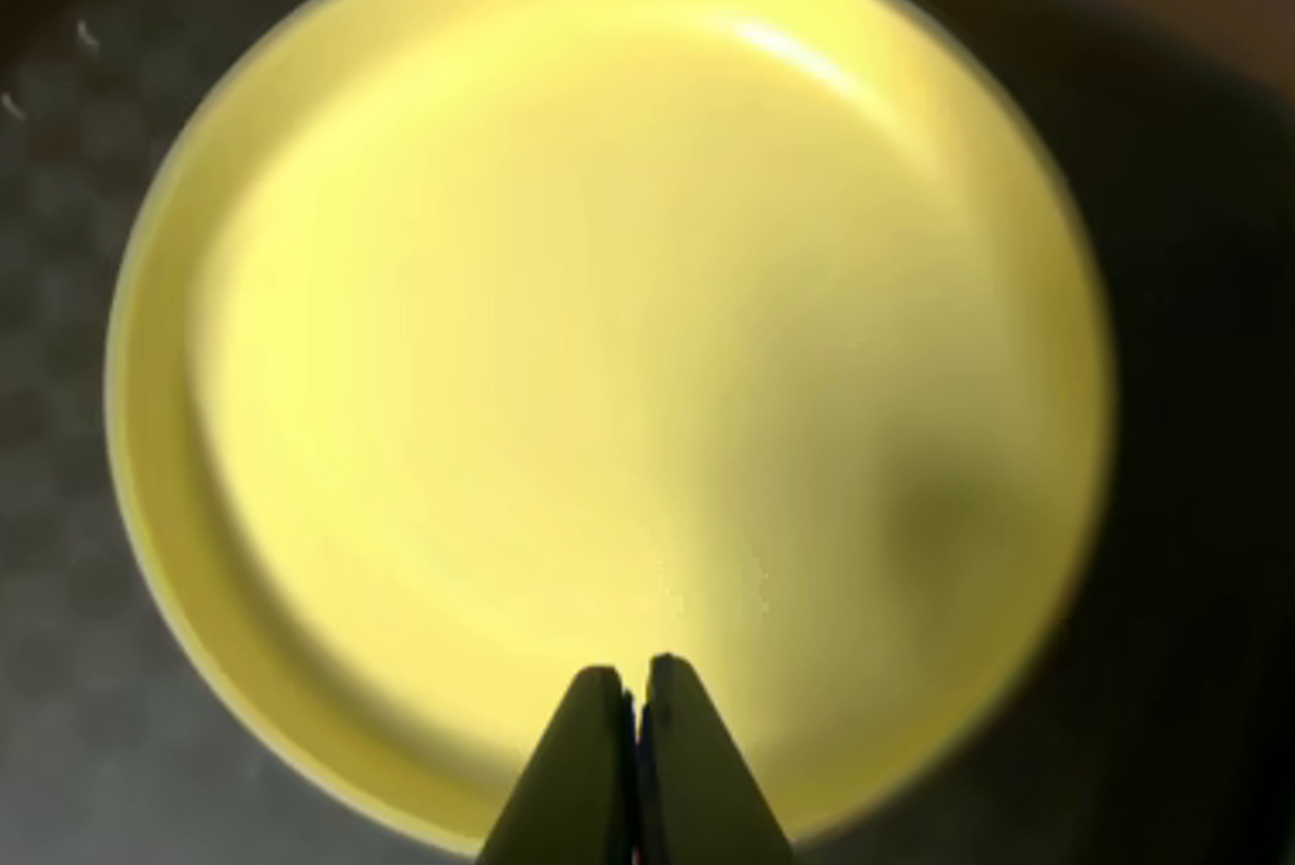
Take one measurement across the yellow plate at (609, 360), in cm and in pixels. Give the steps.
True size ≈ 18.9 cm
Edges: (107, 397), (1107, 357)
Size in the image = sqrt((1107 - 107)^2 + (397 - 357)^2) = 1001 px
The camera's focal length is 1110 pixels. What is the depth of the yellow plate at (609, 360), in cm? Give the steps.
Depth = focal length * true size / size in the image = 1110 * 18.9 / 1001 = 21.0 cm
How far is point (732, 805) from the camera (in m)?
0.067
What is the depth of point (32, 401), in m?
0.223
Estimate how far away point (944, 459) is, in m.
0.218
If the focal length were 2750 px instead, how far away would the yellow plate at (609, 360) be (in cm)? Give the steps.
Depth = focal length * true size / size in the image = 2750 * 18.9 / 1001 = 51.9 cm
